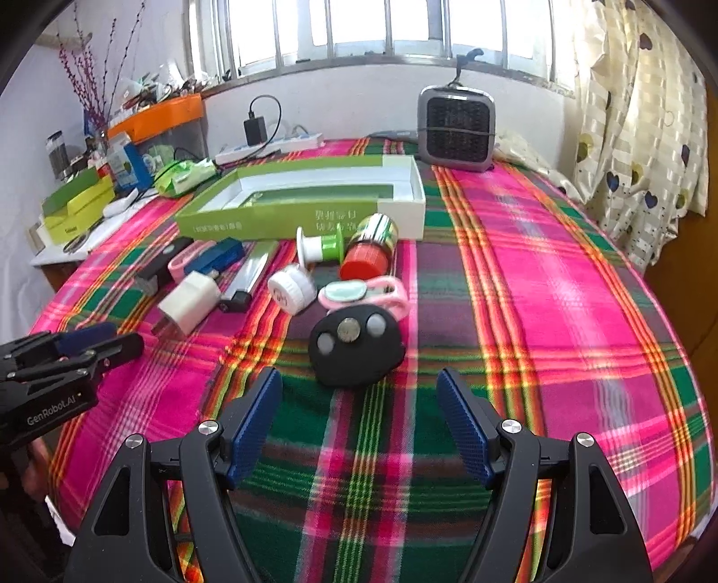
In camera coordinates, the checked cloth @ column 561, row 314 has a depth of 15.0 cm.
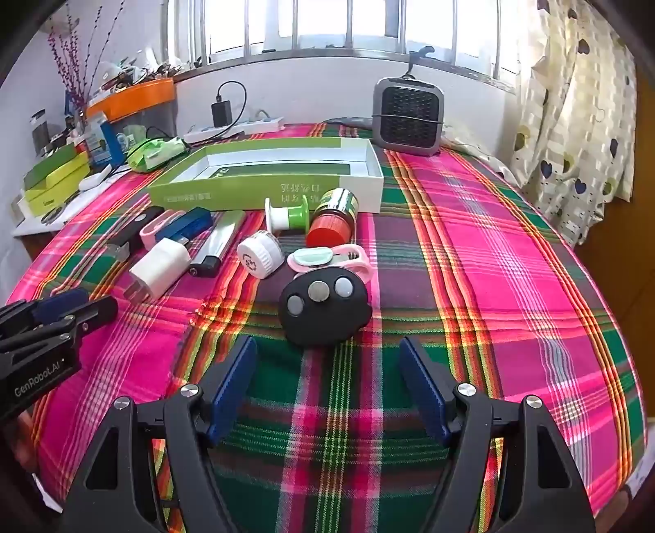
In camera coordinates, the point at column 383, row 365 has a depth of 11.5 cm.
